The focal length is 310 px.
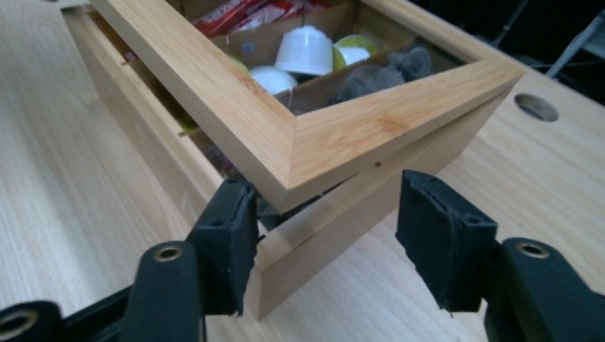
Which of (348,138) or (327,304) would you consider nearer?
(348,138)

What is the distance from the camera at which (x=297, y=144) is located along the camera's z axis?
0.093 meters

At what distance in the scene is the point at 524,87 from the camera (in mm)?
376

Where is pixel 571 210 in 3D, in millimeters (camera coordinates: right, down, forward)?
(227, 33, 259)

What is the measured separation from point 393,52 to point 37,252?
26.1cm

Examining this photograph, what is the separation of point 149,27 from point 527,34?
2183 millimetres

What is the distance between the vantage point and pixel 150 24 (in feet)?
0.452

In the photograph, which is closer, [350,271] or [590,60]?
[350,271]

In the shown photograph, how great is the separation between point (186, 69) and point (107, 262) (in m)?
0.134

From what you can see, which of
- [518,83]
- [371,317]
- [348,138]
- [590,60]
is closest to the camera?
[348,138]

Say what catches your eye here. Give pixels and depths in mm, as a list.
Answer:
- lid (300, 143): 93 mm

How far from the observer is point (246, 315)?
0.565 feet

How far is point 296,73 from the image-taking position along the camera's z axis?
0.225 metres

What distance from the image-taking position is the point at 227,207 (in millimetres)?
76

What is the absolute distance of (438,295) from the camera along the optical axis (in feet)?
0.248

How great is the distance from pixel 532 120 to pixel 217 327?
0.368 metres

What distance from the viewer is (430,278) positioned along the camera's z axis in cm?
8.0

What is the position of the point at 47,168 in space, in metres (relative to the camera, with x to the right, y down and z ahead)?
(-0.176, -0.001, 0.213)
